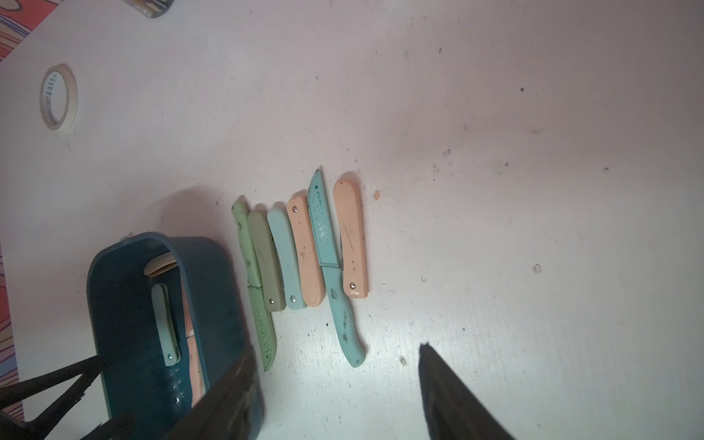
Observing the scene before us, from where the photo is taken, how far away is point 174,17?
310 millimetres

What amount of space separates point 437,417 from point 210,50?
37.4 cm

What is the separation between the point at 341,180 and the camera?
227 mm

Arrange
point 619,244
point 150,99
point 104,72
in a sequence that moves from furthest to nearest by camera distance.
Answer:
1. point 104,72
2. point 150,99
3. point 619,244

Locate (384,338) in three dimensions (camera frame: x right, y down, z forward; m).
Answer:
(0.038, 0.100, 0.223)

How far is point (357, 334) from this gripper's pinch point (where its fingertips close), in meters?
0.15

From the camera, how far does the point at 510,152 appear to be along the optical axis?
0.606 feet

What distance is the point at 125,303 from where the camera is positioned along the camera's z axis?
30.5 cm

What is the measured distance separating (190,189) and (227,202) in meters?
0.06

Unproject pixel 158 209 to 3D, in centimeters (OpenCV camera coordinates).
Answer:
(-24.4, -1.3, 32.7)

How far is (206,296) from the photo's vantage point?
0.23 meters

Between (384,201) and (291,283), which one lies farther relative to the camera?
(291,283)

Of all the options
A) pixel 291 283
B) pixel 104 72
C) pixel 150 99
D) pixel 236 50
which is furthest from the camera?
pixel 104 72

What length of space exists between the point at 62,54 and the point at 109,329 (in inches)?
16.68

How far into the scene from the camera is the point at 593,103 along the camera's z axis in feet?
0.55

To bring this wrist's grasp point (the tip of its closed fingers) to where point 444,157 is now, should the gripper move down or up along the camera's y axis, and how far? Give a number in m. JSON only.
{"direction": "up", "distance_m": 0.098}

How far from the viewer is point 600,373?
170mm

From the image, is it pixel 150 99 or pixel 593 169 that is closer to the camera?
pixel 593 169

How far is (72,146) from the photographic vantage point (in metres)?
0.39

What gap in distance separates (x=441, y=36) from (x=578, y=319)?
0.22 m

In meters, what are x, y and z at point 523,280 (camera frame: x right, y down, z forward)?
(0.134, 0.042, 0.184)

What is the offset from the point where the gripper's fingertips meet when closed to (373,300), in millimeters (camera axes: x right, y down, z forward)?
(27, 18, 130)

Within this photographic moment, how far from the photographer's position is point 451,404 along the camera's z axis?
68mm

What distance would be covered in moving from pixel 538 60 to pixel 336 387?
30.6cm

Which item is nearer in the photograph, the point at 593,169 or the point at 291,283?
the point at 593,169

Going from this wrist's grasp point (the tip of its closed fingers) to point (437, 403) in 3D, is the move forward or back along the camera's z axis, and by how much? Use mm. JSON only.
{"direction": "back", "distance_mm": 18}

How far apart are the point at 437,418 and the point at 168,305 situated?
35.1 centimetres
